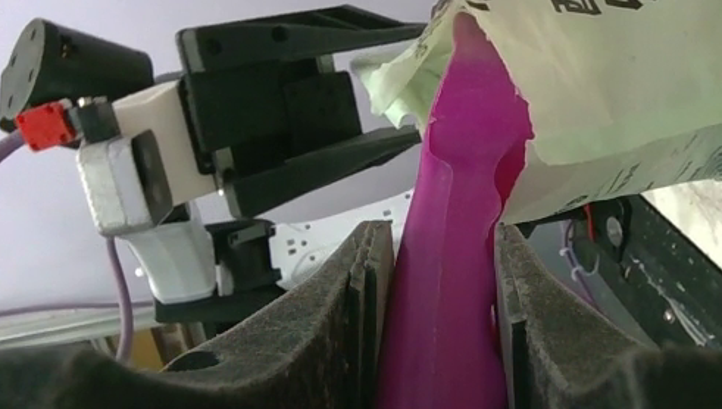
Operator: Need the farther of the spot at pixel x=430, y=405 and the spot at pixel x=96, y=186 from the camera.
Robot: the spot at pixel x=96, y=186
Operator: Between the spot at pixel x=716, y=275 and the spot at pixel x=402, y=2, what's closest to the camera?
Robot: the spot at pixel x=716, y=275
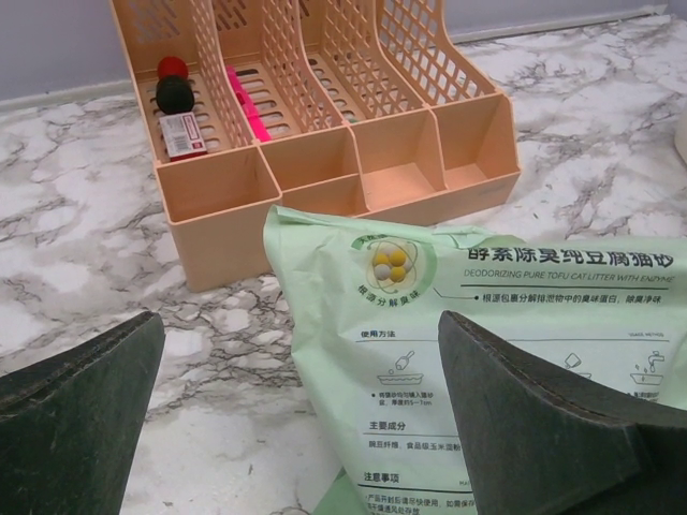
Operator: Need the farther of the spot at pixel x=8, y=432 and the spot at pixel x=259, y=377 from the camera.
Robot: the spot at pixel x=259, y=377
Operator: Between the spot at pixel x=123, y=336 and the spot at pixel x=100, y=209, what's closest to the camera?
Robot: the spot at pixel x=123, y=336
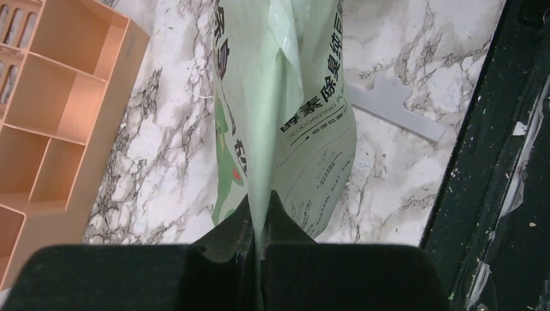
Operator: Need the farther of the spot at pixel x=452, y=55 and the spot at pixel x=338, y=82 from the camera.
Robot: the spot at pixel x=452, y=55
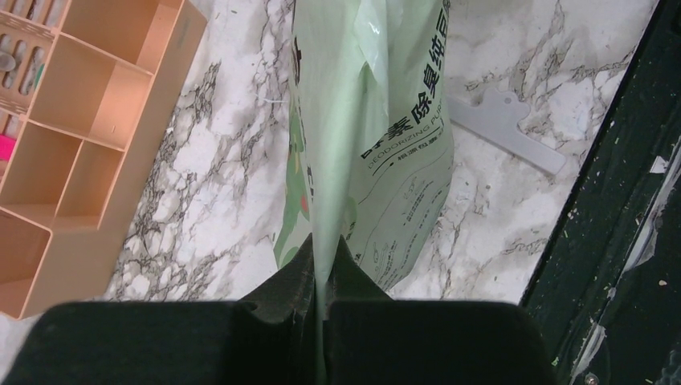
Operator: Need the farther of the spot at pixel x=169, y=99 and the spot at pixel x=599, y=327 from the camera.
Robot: the spot at pixel x=169, y=99
